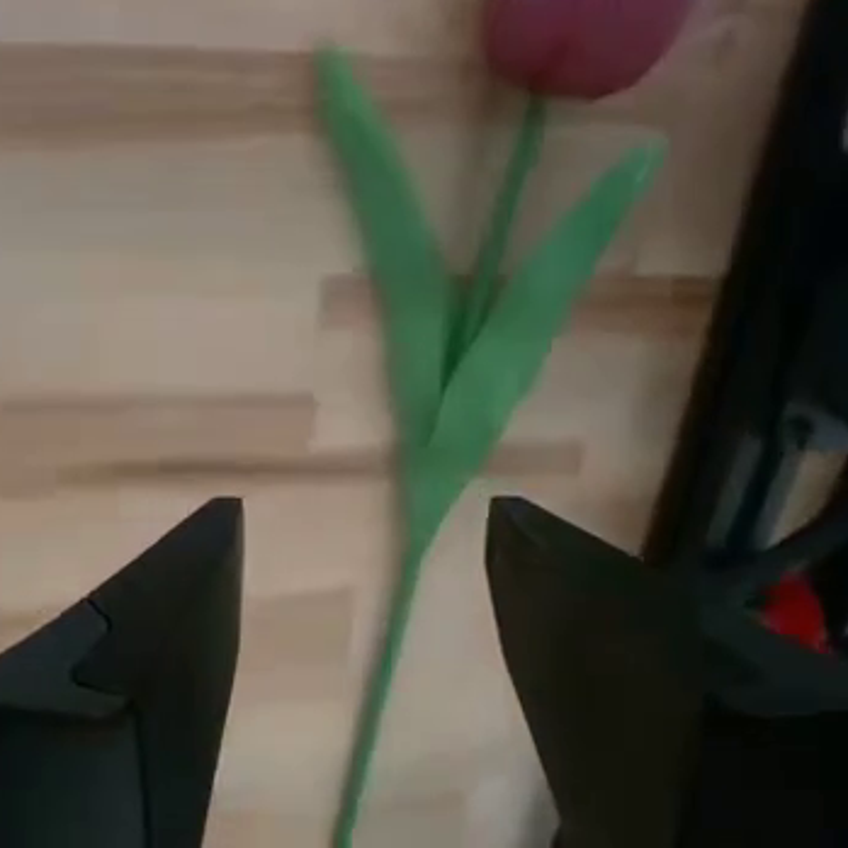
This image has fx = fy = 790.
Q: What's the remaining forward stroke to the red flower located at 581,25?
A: About 0.051 m, forward only.
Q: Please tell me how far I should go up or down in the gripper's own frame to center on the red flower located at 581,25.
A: You'd move 0.069 m up.
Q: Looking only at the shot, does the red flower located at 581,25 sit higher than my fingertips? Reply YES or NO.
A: YES.
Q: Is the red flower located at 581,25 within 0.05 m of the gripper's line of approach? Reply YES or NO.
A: NO
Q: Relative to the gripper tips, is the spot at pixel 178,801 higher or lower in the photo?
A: The spot at pixel 178,801 is lower in the photo.
